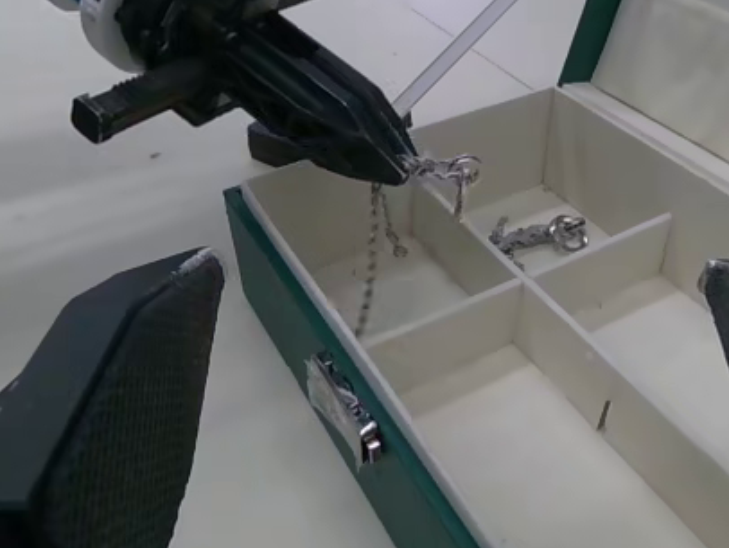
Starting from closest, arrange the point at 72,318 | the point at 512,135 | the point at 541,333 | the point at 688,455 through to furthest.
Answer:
the point at 72,318 → the point at 688,455 → the point at 541,333 → the point at 512,135

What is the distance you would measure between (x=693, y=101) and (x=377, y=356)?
0.18 metres

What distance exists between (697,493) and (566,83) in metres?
0.20

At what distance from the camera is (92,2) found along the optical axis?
0.766 feet

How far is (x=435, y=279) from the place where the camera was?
31.6cm

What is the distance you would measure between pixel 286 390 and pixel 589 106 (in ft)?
0.61

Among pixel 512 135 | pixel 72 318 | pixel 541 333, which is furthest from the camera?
pixel 512 135

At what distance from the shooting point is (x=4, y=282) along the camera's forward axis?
0.33 m

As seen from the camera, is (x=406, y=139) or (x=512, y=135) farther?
(x=512, y=135)

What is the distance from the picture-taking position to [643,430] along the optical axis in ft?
0.76

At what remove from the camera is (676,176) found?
0.29 meters

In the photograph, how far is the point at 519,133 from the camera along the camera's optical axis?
33.3cm

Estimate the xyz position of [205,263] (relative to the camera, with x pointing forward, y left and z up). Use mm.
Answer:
(98, 22, 2)

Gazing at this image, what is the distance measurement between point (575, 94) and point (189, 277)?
0.914 feet

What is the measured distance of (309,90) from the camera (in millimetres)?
228

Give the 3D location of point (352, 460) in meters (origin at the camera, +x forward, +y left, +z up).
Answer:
(0.247, 0.004, -0.064)

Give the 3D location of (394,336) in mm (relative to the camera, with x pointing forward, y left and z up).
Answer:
(246, -10, -22)

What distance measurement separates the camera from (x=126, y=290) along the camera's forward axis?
8.0 cm

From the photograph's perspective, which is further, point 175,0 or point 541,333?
point 541,333

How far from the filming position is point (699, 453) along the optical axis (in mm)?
214

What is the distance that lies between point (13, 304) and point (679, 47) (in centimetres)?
31.2

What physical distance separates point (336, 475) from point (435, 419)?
40 millimetres
